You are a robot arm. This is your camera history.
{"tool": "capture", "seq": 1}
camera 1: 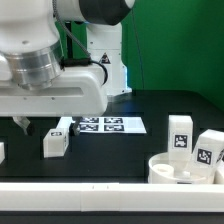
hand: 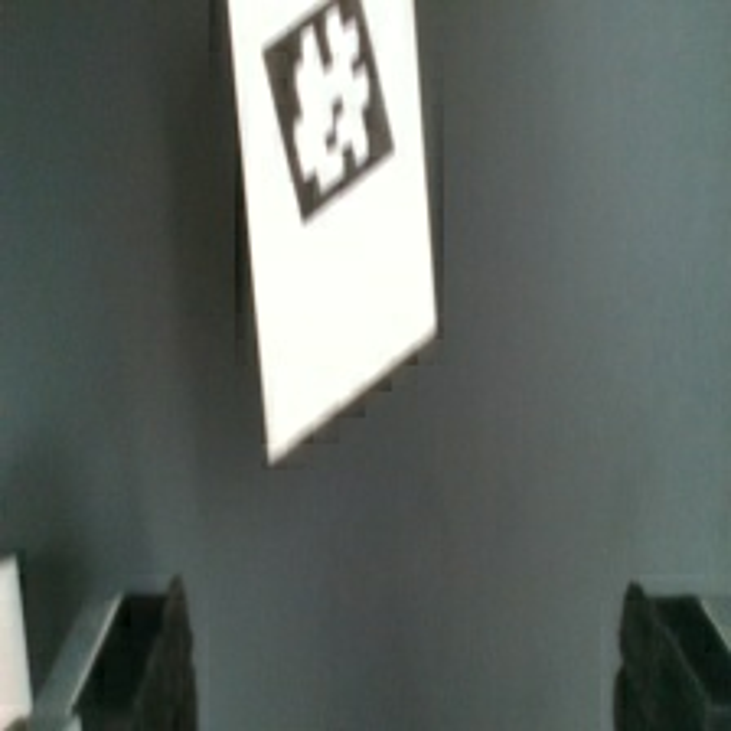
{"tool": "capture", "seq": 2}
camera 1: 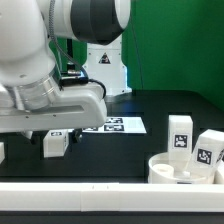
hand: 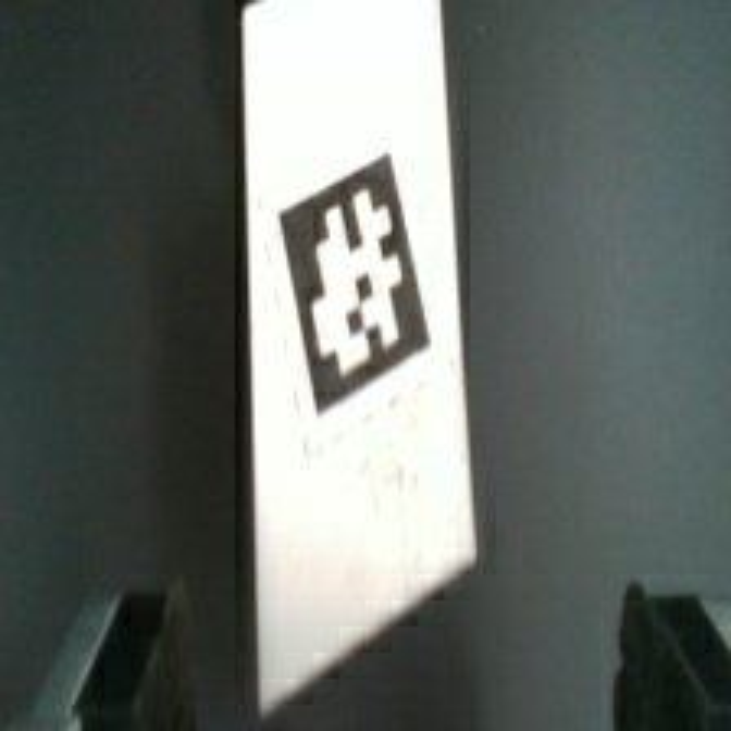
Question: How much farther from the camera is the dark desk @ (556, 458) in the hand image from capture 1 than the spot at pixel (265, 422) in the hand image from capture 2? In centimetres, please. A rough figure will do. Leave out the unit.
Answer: 6

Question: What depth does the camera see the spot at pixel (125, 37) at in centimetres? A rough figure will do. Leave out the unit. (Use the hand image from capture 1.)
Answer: 13

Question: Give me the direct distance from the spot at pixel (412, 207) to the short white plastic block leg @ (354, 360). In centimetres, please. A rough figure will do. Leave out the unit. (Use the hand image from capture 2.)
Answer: 2

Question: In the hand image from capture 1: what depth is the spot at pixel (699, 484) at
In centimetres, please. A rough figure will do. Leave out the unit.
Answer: 14

